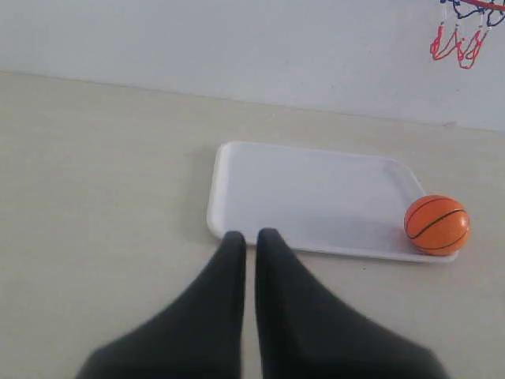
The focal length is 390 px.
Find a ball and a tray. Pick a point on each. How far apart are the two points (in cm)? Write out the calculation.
Ball: at (437, 225), depth ≈ 37.0 cm
Tray: at (308, 197), depth ≈ 46.1 cm
Difference across the image ≈ 11.0 cm
Depth difference = 46.1 − 37.0 = 9.1 cm
Distance = √(difference across the image² + depth difference²) = √(11.0² + 9.1²) = 14.3 cm
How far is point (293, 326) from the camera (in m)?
0.065
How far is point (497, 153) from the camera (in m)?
0.625
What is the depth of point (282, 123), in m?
0.632
